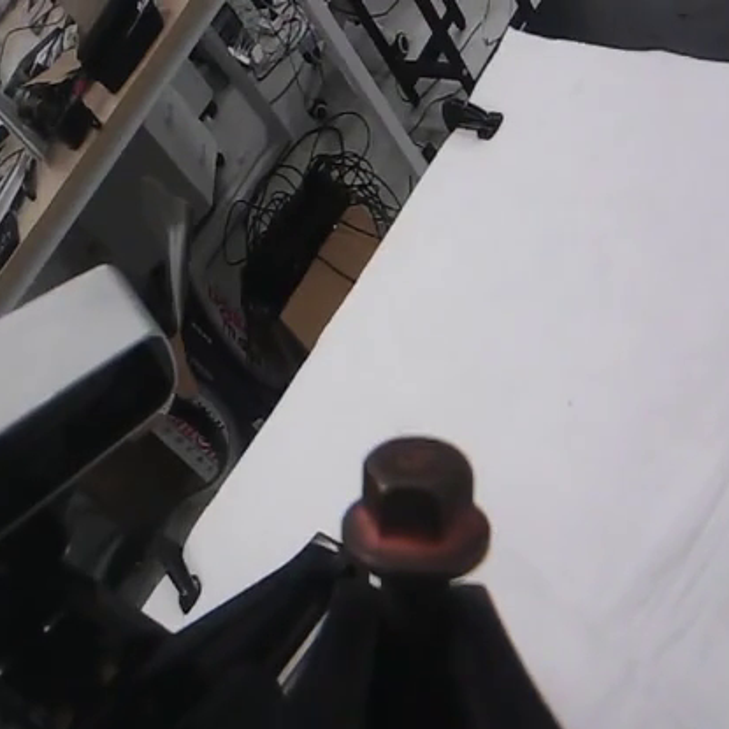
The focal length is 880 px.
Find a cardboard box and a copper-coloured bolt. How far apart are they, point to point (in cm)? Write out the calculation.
Cardboard box: pixel (348, 250), depth ≈ 177.2 cm
Copper-coloured bolt: pixel (418, 522), depth ≈ 9.3 cm
Gap in the image plane ≈ 32.0 cm
Depth gap = 177.2 − 9.3 = 167.9 cm
Distance = √(gap in the image plane² + depth gap²) = √(32.0² + 167.9²) = 170.9 cm
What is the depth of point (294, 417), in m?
0.65
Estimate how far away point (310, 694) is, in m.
0.09
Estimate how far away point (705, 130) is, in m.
0.55
